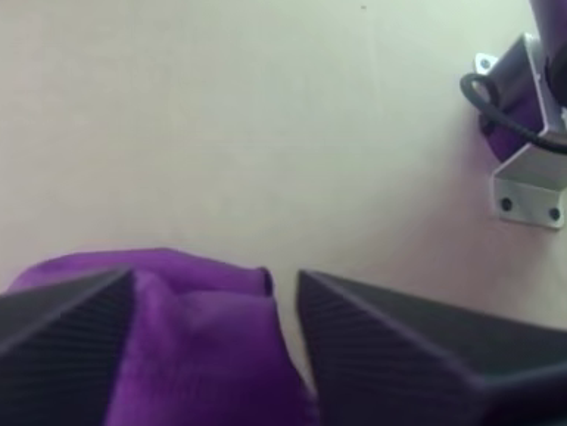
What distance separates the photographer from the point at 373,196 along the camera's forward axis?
26.1cm

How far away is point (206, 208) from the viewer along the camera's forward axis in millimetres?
239

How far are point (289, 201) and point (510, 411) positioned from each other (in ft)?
0.675

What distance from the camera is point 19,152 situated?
0.741 feet

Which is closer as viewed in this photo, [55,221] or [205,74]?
[55,221]

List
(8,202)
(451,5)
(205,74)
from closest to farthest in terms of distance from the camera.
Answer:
1. (8,202)
2. (205,74)
3. (451,5)

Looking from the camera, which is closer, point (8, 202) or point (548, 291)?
point (8, 202)

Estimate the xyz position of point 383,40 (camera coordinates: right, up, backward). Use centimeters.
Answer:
(6.5, 10.6, -30.2)

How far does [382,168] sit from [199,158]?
0.097 metres

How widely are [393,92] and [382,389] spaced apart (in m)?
0.241

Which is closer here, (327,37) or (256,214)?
(256,214)

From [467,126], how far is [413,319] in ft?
0.815

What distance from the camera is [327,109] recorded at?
10.77 inches

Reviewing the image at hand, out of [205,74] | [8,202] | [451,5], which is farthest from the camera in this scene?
[451,5]

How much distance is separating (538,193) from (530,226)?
21 mm

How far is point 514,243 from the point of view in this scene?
272mm

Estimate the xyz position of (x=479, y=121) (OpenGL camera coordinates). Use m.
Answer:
(0.122, 0.053, -0.294)

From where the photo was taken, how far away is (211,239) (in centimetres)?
23.4

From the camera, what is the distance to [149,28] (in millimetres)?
267

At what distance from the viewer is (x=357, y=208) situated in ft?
0.842

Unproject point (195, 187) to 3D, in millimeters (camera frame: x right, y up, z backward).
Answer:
(-42, 12, -241)

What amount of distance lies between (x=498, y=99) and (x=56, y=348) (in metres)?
0.278

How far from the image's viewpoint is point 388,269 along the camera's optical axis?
24.9 centimetres
